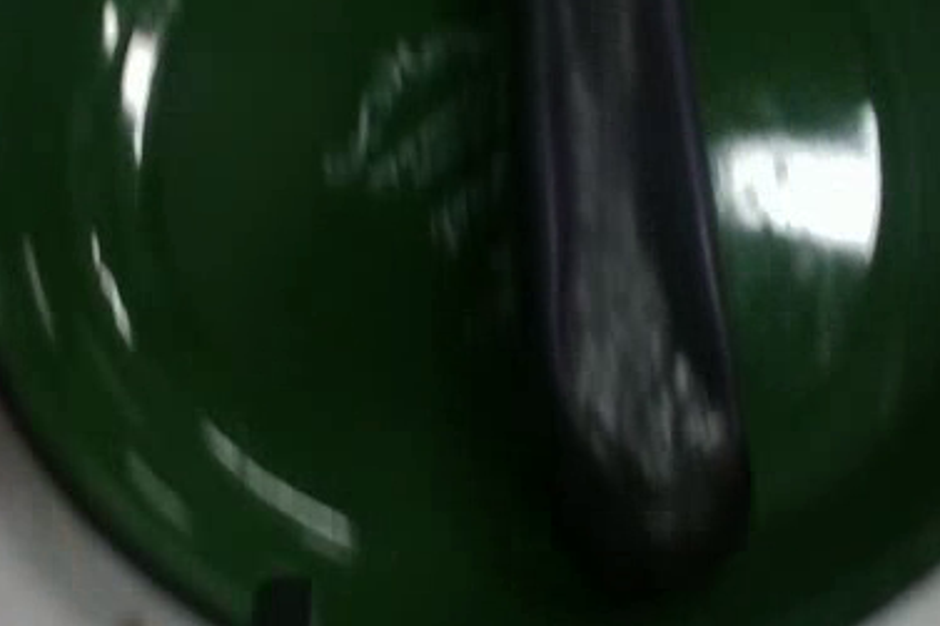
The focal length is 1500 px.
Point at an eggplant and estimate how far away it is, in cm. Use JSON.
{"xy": [619, 250], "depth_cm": 27.3}
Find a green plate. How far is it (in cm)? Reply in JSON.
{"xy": [93, 250], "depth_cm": 29.6}
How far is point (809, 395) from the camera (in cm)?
29.9
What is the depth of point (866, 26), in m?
0.311
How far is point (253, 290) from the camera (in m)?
0.303
